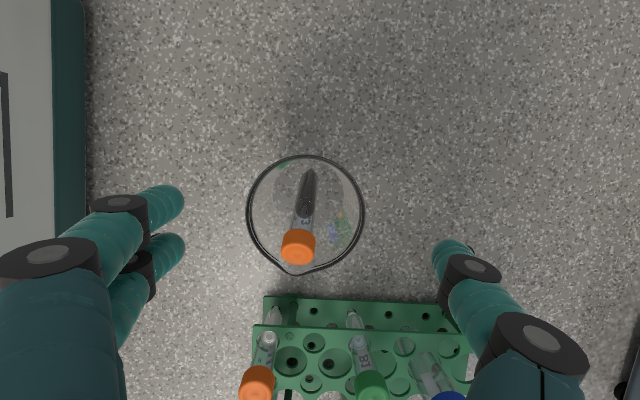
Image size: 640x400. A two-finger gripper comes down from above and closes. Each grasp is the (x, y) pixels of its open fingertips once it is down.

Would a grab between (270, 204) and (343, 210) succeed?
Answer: No

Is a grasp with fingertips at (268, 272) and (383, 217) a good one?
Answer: Yes

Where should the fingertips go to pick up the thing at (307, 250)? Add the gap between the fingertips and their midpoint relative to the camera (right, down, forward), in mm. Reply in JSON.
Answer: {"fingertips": [[241, 200], [372, 214]], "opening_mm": 90, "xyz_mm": [-9, 5, 192]}

